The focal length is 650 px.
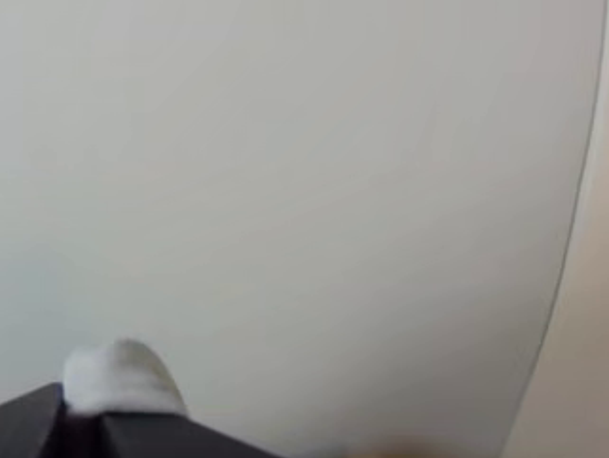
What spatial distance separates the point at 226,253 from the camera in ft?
1.580

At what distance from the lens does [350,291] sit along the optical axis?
21.77 inches

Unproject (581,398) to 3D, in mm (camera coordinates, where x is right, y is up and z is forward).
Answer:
(402, -222, 832)

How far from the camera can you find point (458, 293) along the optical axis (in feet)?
2.036

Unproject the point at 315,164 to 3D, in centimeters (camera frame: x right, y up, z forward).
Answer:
(0.9, 4.8, 49.0)

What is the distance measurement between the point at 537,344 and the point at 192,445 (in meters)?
0.725

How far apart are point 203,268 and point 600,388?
663 millimetres

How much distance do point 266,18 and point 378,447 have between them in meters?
0.444

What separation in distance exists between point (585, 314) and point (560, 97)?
287 millimetres

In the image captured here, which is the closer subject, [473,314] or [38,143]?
[38,143]

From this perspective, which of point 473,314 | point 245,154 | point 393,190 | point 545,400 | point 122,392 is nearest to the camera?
point 122,392

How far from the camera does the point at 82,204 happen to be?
414mm

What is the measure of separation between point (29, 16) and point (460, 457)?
66.2 cm

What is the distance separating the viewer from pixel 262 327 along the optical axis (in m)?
0.524

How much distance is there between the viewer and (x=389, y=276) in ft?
1.864

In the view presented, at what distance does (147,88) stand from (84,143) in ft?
0.179

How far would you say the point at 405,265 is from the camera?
0.572 meters

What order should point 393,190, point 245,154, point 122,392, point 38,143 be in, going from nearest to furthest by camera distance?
point 122,392, point 38,143, point 245,154, point 393,190

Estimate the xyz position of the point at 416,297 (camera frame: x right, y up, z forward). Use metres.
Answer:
(0.105, -0.061, 0.594)

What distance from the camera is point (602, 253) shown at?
0.725m

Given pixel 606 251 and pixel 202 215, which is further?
pixel 606 251

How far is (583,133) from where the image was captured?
637 millimetres

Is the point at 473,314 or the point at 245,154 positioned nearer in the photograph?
the point at 245,154
